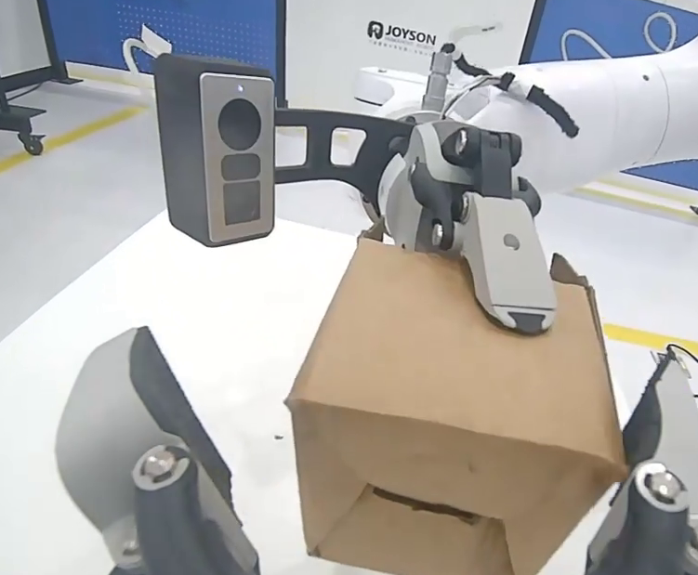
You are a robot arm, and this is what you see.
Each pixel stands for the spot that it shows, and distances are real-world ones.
Measure point 608,288 to point 320,389, straight line. Use a full sentence.
Answer:
Measured point to point, point 608,288 and point 320,389 are 2043 millimetres apart.
Measure point 576,362 to point 257,512, straight line. Use a full sentence.
Answer:
Measured point to point, point 576,362 and point 257,512 are 266 millimetres apart.
Measure point 609,19 to point 136,99, straight line. Use a full sentence.
Answer:
Measured point to point, point 609,19 and point 136,99 are 2845 millimetres apart.
What's the depth of point 616,525 in this frame? Use a full sentence.
Answer:
Relative to the camera, point 616,525 sits at a depth of 69 millimetres.
what depth is point 576,362 at
Use a full sentence.
Answer:
Along the camera's viewing axis, point 576,362 is 107 millimetres out.
